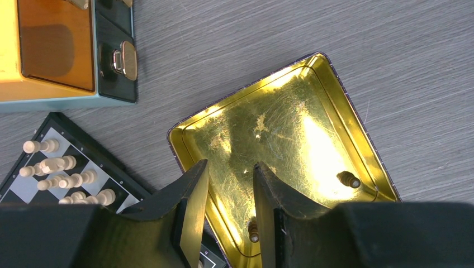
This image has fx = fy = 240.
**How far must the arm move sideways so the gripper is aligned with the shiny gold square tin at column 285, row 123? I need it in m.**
That's 0.061m to the right.

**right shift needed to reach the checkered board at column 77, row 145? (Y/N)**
N.

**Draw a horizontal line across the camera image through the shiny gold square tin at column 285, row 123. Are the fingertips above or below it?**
The fingertips appear below the shiny gold square tin at column 285, row 123 in the camera image.

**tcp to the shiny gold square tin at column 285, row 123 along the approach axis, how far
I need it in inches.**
That'd be 4.1in.

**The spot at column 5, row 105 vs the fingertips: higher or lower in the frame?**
In the frame, the spot at column 5, row 105 appears higher than the fingertips.

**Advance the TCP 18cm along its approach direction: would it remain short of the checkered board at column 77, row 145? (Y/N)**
N.

